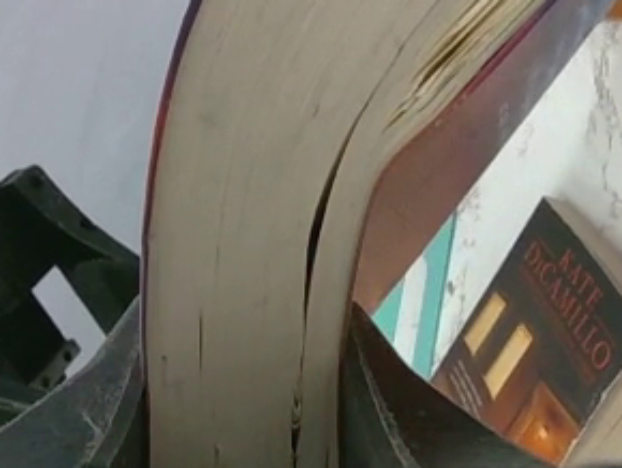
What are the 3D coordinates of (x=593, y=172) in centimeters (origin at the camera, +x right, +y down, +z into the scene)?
(14.7, -3.2, 44.6)

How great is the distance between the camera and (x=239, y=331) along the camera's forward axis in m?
0.10

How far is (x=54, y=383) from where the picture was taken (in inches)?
16.08

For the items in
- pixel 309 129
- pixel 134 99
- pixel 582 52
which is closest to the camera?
pixel 309 129

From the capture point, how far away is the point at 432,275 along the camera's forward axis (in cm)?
55.9

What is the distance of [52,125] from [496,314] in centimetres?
47.0

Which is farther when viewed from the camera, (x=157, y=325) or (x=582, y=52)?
(x=582, y=52)

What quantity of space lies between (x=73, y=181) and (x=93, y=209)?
0.110 ft

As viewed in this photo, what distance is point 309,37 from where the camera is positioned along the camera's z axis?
9.5 cm

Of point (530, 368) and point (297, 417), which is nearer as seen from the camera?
point (297, 417)

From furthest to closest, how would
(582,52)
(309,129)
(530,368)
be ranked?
(582,52) > (530,368) > (309,129)

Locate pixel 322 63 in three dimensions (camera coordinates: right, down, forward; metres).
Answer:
(0.001, -0.020, 0.096)

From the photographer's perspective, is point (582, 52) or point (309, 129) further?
point (582, 52)

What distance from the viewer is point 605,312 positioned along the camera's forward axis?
1.243 feet

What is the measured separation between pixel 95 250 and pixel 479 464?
1.127 feet

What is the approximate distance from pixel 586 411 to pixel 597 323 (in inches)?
1.55

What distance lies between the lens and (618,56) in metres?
0.45

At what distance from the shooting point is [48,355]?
1.344 feet

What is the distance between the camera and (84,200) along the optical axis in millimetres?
792

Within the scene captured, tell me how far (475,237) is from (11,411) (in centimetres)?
30.7

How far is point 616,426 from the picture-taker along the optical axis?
369 millimetres

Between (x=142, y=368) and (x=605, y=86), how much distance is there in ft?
1.32

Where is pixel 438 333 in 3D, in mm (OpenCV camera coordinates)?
(79, 62, 537)
